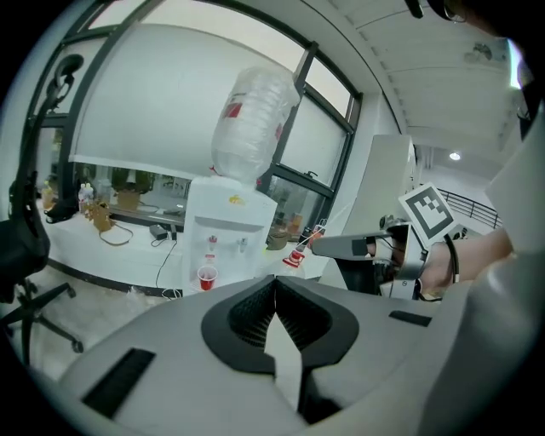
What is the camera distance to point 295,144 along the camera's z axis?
1.102 meters

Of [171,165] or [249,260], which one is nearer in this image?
[249,260]

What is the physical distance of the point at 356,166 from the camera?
1.297 metres

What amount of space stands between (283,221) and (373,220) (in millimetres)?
932

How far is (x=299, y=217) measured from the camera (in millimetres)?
1530

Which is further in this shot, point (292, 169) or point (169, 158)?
point (292, 169)

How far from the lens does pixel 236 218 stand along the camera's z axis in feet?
1.377

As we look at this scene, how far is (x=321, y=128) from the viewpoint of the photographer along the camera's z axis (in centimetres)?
116.7

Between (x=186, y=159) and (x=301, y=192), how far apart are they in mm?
1121

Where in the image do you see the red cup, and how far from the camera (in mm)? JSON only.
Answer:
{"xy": [205, 276], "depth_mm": 432}

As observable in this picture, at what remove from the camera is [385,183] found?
3.295 ft

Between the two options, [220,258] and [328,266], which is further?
[328,266]

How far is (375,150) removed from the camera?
43.10 inches

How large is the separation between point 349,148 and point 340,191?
0.562 m

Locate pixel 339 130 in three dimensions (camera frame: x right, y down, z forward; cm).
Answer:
(79.1, -103.9, 128.5)

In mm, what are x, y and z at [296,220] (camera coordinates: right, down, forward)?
(277, 53, 1530)

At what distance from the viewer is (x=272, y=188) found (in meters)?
1.199

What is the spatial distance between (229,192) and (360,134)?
1765 millimetres
